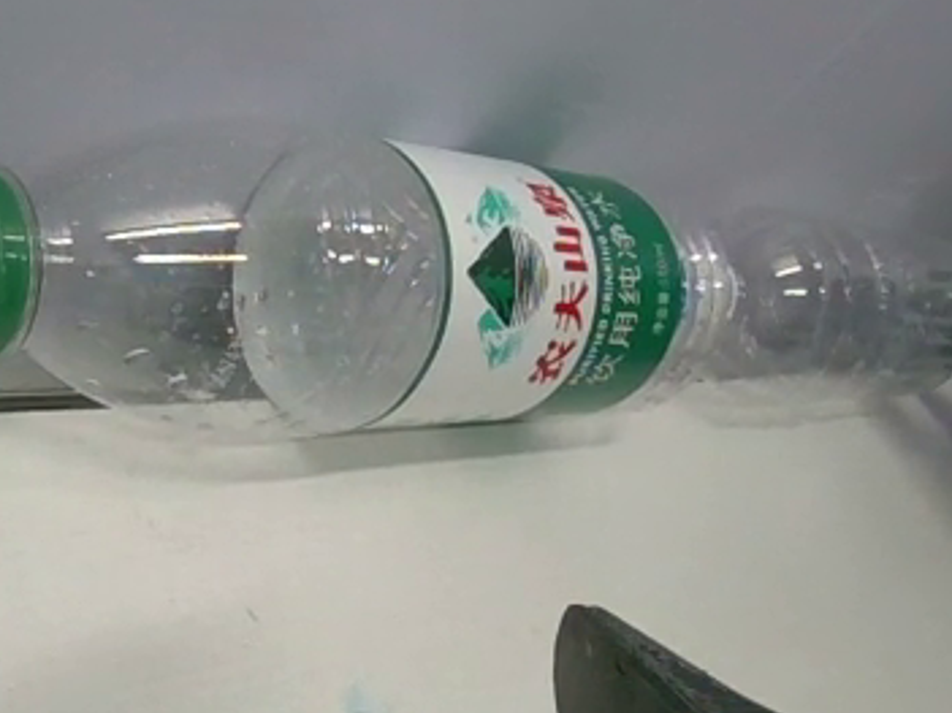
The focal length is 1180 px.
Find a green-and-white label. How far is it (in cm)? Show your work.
Pixel: (568, 267)
Edge pixels: (530, 409), (542, 171)
Size in pixels = √((542 - 530)² + (409 - 171)²) = 238 px
Real size ≈ 5.4 cm
Depth = focal length × real size / size in pixels = 1180 × 5.4 / 238 = 26.8 cm
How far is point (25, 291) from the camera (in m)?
0.185
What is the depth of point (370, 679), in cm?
23.7
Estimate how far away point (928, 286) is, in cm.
42.9
